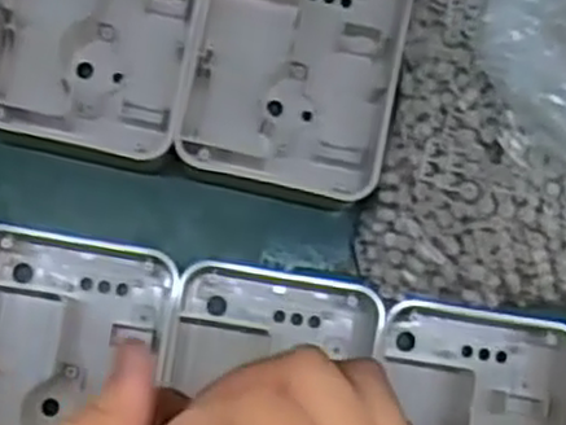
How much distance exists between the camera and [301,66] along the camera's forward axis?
1.519 ft

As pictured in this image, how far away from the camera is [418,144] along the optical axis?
1.406 ft

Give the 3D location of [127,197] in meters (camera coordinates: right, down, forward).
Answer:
(-0.079, -0.007, 0.461)

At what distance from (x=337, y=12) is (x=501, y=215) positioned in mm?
142

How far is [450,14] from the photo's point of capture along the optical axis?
1.351ft

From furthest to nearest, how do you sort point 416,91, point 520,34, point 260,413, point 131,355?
1. point 416,91
2. point 520,34
3. point 131,355
4. point 260,413

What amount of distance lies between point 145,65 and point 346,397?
0.276m

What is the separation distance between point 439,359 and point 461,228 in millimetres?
76

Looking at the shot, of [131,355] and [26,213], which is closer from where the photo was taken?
[131,355]

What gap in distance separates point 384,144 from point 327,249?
6.7cm

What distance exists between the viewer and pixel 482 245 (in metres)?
0.421

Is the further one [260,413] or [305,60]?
[305,60]

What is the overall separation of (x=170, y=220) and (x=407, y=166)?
121 mm

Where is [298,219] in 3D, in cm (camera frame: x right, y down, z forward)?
(0.8, 0.4, 47.3)

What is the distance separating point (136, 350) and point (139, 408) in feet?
0.058

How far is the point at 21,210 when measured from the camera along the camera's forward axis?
461 mm

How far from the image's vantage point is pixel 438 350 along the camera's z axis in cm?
46.3

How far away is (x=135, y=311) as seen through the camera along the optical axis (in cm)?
45.5

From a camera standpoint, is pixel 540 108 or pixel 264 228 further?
pixel 264 228

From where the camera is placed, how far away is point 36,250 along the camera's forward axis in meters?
0.455

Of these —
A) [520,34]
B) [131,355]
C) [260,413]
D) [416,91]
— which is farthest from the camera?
[416,91]

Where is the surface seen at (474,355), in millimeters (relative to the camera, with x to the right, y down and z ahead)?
(98, 73, 467)

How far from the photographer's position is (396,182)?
440 mm
